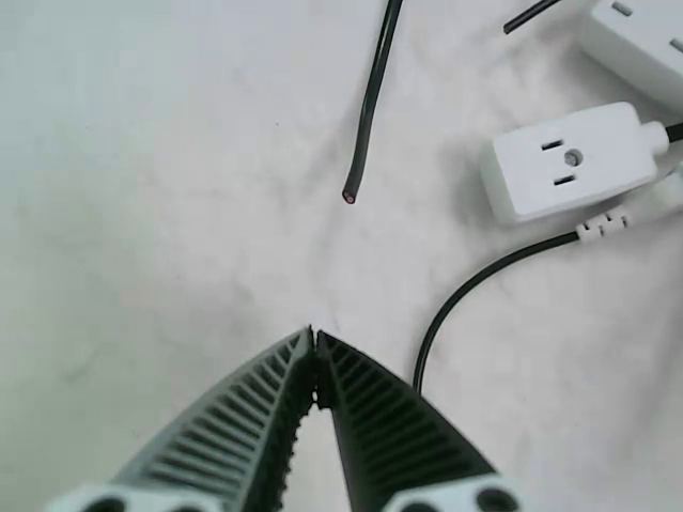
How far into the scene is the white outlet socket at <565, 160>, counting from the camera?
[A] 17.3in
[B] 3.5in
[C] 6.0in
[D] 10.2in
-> C
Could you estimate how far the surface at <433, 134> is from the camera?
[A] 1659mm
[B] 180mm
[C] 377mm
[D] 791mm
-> B
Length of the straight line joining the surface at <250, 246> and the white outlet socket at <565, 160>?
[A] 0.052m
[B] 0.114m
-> B
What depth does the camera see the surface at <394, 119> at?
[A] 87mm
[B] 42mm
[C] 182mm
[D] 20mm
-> C
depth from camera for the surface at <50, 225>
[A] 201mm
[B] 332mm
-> A
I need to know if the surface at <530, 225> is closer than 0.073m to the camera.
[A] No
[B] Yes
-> A
